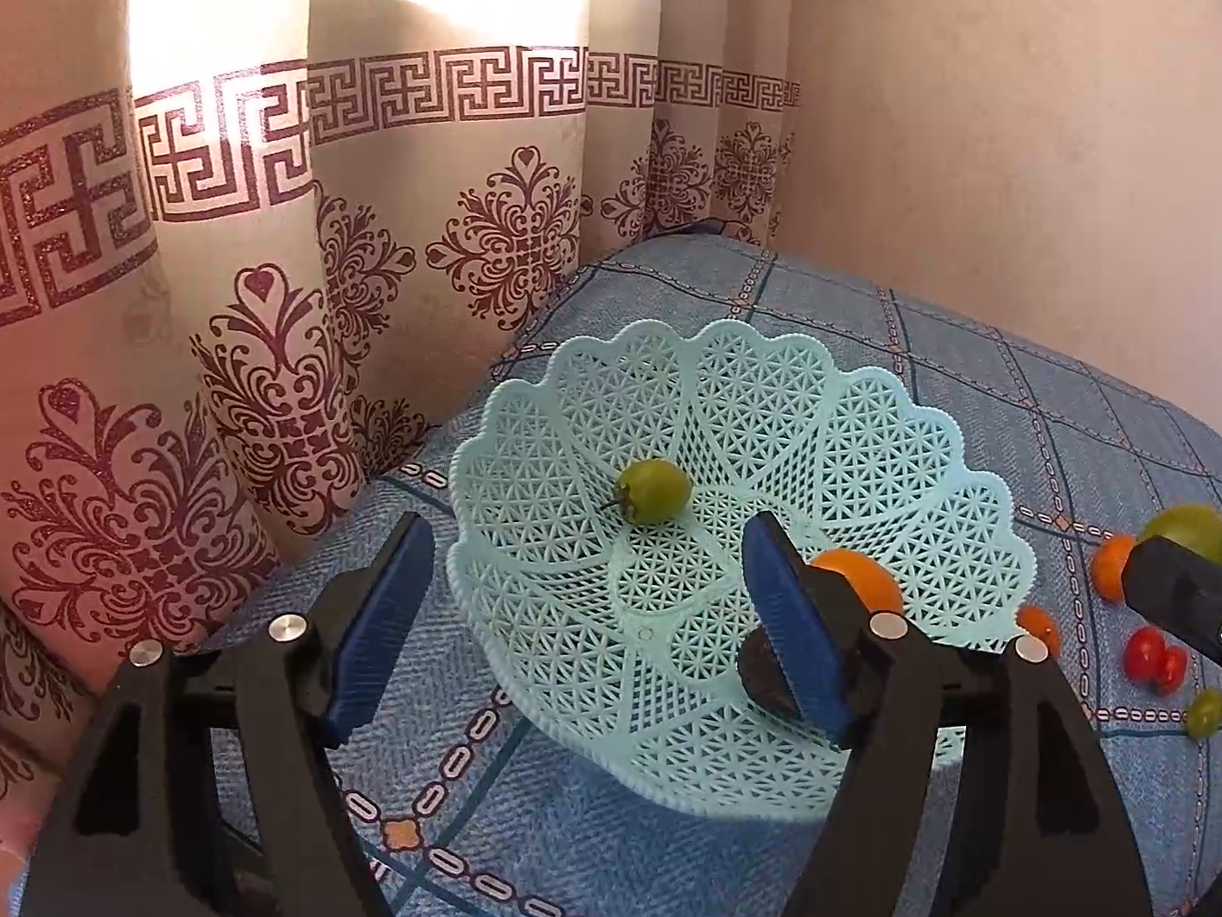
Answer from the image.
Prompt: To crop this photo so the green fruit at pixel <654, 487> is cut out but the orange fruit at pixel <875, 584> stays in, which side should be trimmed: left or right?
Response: left

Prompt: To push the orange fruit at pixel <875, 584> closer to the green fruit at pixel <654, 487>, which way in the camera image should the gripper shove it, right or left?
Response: left

